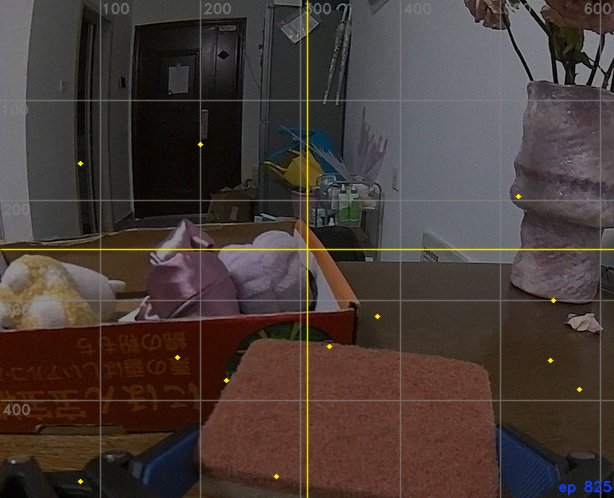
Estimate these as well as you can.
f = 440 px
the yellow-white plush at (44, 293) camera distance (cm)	26.5
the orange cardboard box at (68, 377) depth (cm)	20.6
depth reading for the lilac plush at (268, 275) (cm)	29.9
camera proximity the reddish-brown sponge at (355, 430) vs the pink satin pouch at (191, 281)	reddish-brown sponge
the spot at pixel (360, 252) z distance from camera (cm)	115.5
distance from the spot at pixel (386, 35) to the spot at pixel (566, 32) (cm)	176.6
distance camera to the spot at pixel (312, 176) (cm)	256.6
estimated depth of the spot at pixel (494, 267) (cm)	54.7
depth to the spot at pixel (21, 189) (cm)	233.3
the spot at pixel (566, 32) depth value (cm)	34.6
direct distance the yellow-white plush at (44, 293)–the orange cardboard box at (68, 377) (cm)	8.7
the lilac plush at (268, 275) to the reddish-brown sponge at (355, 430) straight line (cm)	18.8
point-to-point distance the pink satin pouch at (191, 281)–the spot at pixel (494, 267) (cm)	42.7
